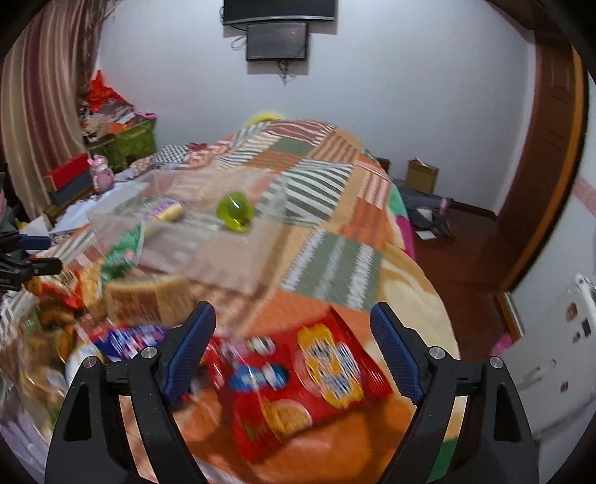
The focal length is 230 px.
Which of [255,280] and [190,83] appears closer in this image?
[255,280]

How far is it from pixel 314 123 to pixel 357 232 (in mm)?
559

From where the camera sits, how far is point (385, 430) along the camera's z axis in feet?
0.393

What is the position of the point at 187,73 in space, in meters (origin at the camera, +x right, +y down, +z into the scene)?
(-0.769, -1.293, 1.222)

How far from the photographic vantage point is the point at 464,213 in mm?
1649

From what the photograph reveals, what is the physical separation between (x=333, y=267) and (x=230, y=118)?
162.2cm

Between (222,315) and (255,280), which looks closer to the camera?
(222,315)

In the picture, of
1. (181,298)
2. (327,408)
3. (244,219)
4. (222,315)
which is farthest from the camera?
(244,219)

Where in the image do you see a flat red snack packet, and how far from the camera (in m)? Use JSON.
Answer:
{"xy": [309, 376], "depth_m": 0.136}

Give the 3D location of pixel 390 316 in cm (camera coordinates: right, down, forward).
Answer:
(4.4, 3.1, 9.2)

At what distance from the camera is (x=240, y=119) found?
4.809 feet

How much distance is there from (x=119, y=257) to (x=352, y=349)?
0.723 feet

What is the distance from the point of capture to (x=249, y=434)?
3.96 inches

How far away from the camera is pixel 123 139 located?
1176 millimetres

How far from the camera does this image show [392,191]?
493 millimetres

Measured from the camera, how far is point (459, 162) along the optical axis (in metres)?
1.395

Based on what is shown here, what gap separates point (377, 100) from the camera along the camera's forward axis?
1.249m

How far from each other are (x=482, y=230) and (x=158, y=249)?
221.9cm
